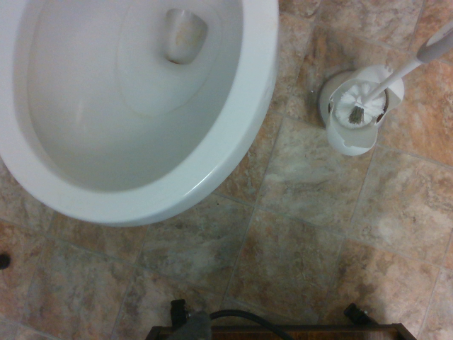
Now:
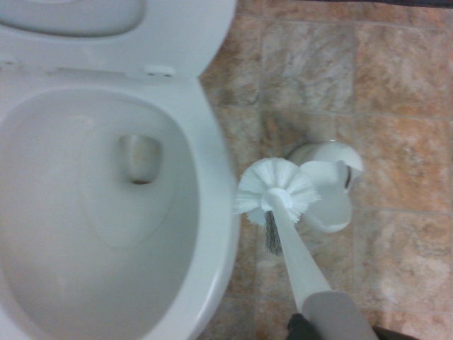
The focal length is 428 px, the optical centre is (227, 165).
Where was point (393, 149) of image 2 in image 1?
[436, 96]
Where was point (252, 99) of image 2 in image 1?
[310, 12]
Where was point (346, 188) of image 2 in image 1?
[377, 121]
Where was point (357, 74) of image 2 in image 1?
[425, 12]
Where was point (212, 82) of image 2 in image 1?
out of view
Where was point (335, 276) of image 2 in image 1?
[339, 204]
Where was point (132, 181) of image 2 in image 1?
[168, 59]
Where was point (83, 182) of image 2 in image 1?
[125, 40]
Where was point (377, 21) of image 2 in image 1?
out of view
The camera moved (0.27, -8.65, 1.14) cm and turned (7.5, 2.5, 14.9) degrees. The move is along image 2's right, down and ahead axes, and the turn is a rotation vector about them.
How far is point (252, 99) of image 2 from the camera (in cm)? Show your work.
Match in image 1: (310, 12)
Lens distortion: small
With the camera's turn undone = (310, 12) rotated by (-7.5, -2.5, -14.9) degrees = (255, 60)
Disparity in y = 60 - 99 = -39 px
Pixels from centre = 60 - 165 = -105 px
Depth = (focal length * move down - pixels from centre * move ahead) / disparity = (428 * (-8.65) - (-105) * 1.14) / (-39) = (-3702.2 - (-119.7)) / (-39) = -3582.5 / (-39) = 91.9 cm
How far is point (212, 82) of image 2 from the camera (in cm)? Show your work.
Match in image 1: out of view, so can't triangulate
Estimated depth ≈ 93.1 cm
